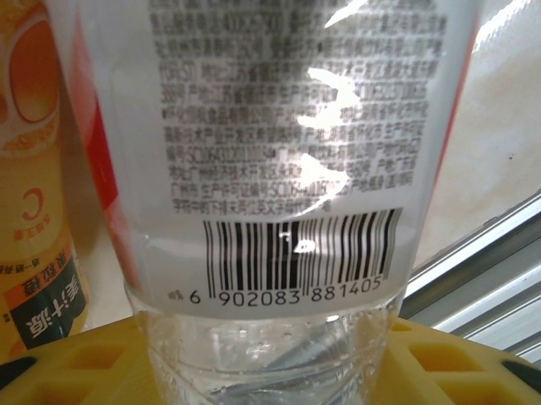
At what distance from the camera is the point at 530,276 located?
135 mm

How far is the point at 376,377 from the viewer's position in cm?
6.9

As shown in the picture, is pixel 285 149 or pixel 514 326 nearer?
pixel 285 149

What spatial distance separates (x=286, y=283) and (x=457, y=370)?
1.79 inches

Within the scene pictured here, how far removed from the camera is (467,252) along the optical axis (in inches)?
5.71

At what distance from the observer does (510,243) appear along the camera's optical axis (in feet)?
0.456

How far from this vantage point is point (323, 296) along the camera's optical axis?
0.055m

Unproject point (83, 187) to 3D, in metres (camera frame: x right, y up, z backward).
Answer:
(-0.060, 0.006, -0.110)

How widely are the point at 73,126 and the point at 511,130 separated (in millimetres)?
137

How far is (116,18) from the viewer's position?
4.0cm

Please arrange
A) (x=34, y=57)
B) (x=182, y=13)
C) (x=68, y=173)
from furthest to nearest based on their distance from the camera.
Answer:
(x=68, y=173)
(x=34, y=57)
(x=182, y=13)

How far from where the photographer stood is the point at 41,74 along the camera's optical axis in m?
0.064

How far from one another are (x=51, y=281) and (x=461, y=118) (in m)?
0.125

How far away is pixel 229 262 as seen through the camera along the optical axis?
51 mm

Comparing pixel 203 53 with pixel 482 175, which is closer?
pixel 203 53

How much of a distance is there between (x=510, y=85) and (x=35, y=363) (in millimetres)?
139

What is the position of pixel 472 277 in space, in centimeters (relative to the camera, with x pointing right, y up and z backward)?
(9.1, -3.2, -14.5)
